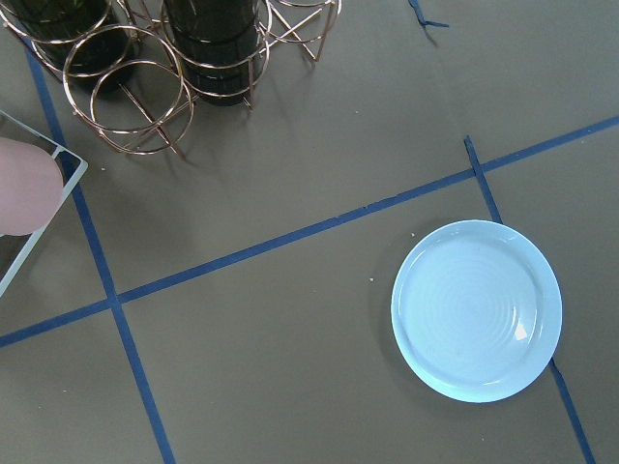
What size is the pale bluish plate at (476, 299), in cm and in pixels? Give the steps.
True size ≈ 18.5 cm
Edge pixels: (476, 220), (476, 401)
Apparent size = 401 - 220 = 181 px
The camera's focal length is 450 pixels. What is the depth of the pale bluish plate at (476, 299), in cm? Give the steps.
Depth = focal length × true size / apparent size = 450 × 18.5 / 181 = 46.0 cm
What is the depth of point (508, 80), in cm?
50.5
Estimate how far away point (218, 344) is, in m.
0.437
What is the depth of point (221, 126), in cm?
45.7
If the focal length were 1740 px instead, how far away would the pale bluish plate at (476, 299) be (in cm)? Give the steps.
Depth = focal length × true size / apparent size = 1740 × 18.5 / 181 = 177.8 cm
